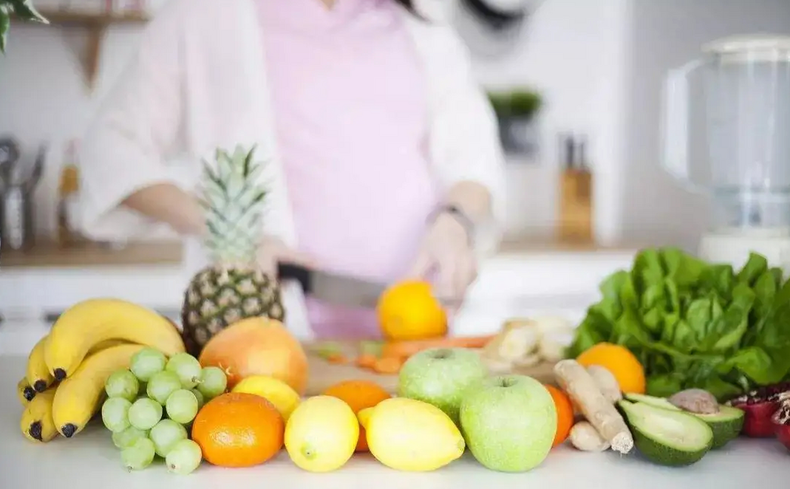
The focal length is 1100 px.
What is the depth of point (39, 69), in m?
1.508
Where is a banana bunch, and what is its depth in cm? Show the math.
Pixel: (85, 363)
Opposite edges: (20, 422), (145, 308)
Span in pixels = sqrt((145 - 20)^2 + (422 - 308)^2) = 169 px
Real span ≈ 14.4 cm
Distance = focal length * real span / span in pixels = 1100 * 14.4 / 169 = 93.7 cm
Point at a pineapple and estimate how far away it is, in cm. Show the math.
Pixel: (230, 252)
Opposite edges: (197, 355), (239, 146)
Span in pixels = sqrt((239 - 197)^2 + (355 - 146)^2) = 213 px
Real span ≈ 21.8 cm
Distance = focal length * real span / span in pixels = 1100 * 21.8 / 213 = 112.6 cm
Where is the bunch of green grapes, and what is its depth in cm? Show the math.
Pixel: (159, 408)
Opposite edges: (131, 469), (183, 354)
Span in pixels = sqrt((183 - 131)^2 + (469 - 354)^2) = 126 px
Real span ≈ 10.1 cm
Distance = focal length * real span / span in pixels = 1100 * 10.1 / 126 = 88.2 cm
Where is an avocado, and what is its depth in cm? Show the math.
Pixel: (716, 421)
Opposite edges: (626, 394), (741, 429)
Span in pixels = sqrt((741 - 626)^2 + (429 - 394)^2) = 120 px
Real span ≈ 9.9 cm
Distance = focal length * real span / span in pixels = 1100 * 9.9 / 120 = 90.8 cm
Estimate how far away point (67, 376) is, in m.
0.922
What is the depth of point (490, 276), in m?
1.612
